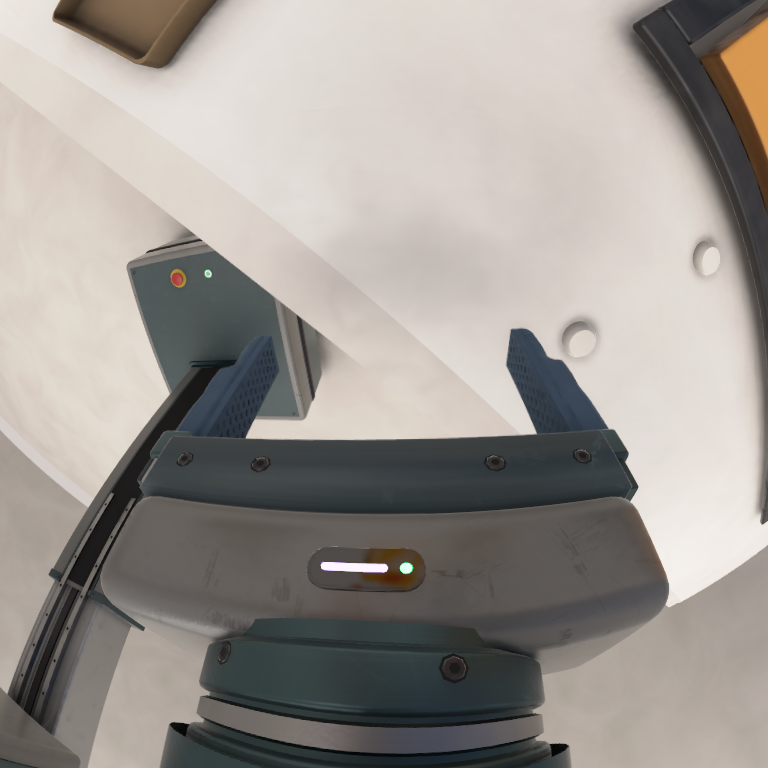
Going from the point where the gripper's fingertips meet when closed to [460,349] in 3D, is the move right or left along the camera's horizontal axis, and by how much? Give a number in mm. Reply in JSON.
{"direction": "right", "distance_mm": 47}

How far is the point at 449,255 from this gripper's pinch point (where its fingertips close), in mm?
73

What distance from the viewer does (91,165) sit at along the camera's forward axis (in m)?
0.749

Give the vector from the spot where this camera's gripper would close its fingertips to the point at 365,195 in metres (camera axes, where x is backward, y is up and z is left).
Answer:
(-0.012, 0.087, 0.013)

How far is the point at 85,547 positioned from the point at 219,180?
60.7 centimetres

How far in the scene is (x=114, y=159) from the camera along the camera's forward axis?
0.154 metres

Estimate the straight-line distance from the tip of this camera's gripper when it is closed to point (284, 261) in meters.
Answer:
0.092

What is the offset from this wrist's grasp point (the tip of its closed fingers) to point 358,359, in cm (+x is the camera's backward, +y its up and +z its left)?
(-7.2, 0.0, 2.0)

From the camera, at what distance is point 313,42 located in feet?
0.402

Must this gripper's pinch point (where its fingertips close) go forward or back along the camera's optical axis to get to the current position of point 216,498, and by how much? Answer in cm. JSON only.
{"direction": "back", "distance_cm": 9.8}

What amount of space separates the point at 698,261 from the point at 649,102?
111mm

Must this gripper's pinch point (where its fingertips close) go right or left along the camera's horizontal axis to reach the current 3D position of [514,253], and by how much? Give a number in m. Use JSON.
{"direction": "right", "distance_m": 0.073}

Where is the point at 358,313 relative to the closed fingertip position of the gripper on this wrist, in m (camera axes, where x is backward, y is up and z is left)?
(-0.053, 0.027, 0.019)

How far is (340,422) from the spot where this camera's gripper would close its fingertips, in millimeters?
1165

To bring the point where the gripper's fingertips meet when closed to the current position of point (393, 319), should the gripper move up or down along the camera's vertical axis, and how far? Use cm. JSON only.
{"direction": "up", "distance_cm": 2.4}

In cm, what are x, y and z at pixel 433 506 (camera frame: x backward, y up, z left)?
(-6.2, -2.3, -0.9)

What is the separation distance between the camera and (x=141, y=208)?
0.859 m

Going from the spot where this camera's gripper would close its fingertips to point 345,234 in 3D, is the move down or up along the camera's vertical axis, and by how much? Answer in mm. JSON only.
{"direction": "up", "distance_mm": 69}

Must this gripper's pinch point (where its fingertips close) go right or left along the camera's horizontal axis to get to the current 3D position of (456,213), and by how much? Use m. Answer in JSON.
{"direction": "right", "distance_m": 0.037}

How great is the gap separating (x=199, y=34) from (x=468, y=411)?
314 millimetres
